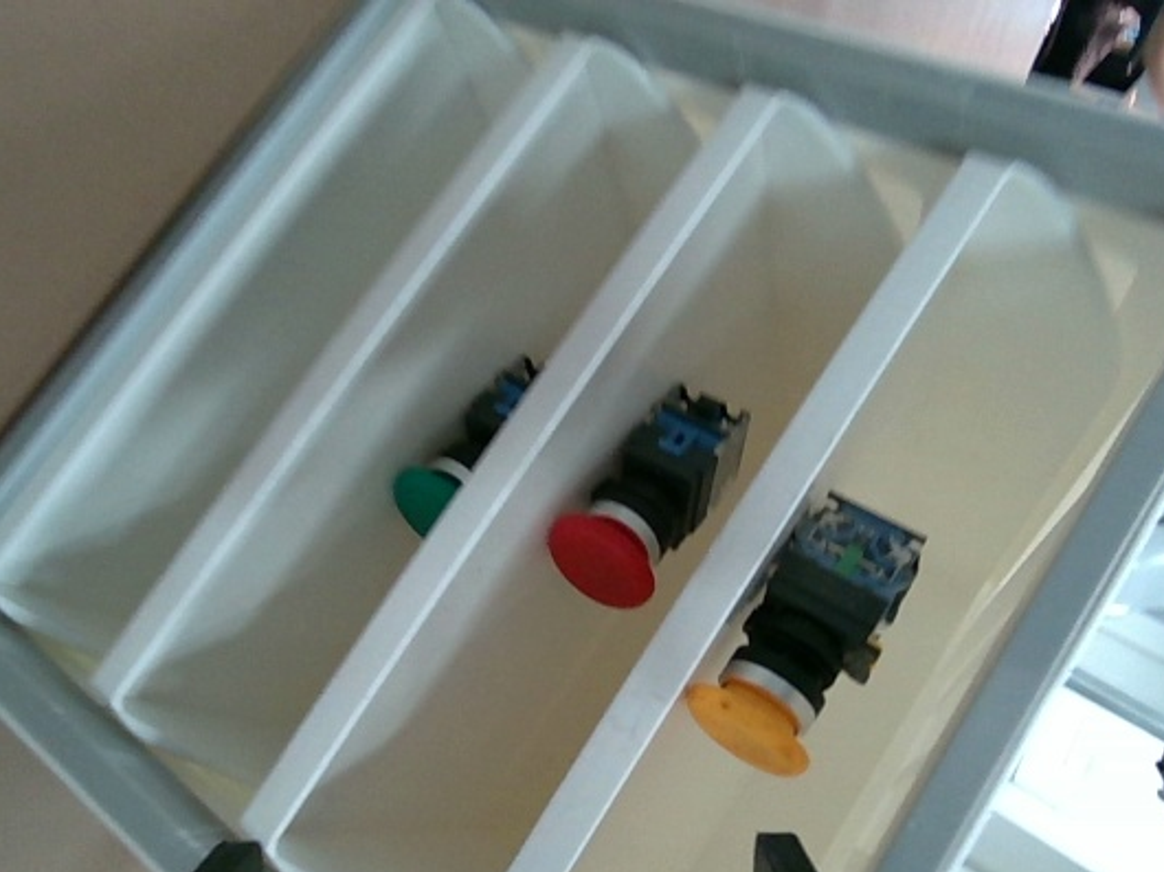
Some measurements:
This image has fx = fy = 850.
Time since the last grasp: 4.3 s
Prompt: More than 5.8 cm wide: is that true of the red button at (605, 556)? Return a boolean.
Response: False

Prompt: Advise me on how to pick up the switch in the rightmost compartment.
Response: Grip it firmly around its dark body, taking care not to knock it against the divider beside it.

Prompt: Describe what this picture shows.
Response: A grey-rimmed tray with pale slanted dividers holds three mushroom-head push-button switches, each in its own compartment.

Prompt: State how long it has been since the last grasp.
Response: 4.3 s

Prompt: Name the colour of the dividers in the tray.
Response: White or pale grey

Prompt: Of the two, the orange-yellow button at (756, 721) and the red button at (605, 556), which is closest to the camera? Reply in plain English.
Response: Between the orange-yellow button at (756, 721) and the red button at (605, 556), the one that comes first in depth is the orange-yellow button.

